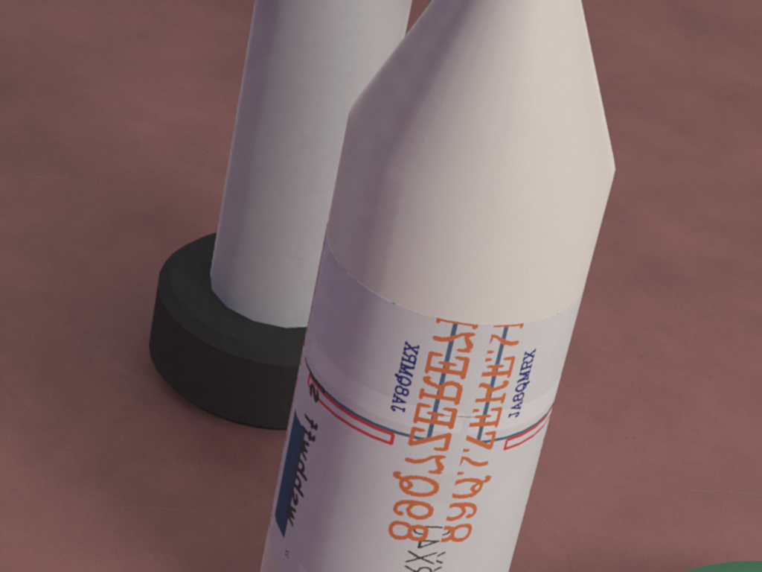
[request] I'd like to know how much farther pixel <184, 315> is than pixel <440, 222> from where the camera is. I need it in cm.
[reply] Pixel <184, 315> is 20.4 centimetres farther back.
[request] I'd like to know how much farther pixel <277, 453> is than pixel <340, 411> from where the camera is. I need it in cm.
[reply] Pixel <277, 453> is 15.8 centimetres farther back.
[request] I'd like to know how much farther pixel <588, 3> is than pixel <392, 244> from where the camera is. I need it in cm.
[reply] Pixel <588, 3> is 56.0 centimetres farther back.
